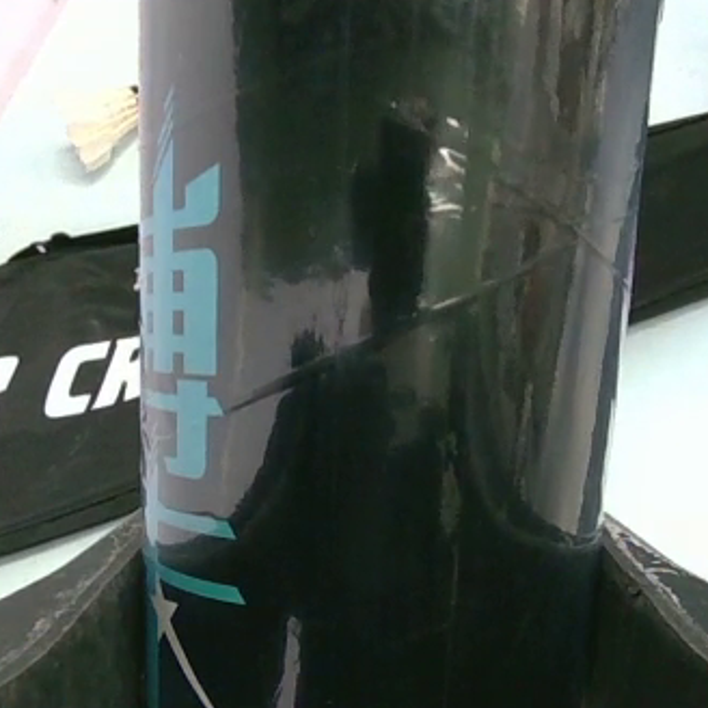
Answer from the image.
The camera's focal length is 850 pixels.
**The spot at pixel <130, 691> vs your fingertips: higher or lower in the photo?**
The spot at pixel <130, 691> is lower in the photo.

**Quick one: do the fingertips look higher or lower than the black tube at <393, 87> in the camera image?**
In the camera image, the fingertips appear lower than the black tube at <393, 87>.

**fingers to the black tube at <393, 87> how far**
About 3.2 in from the black tube at <393, 87>.

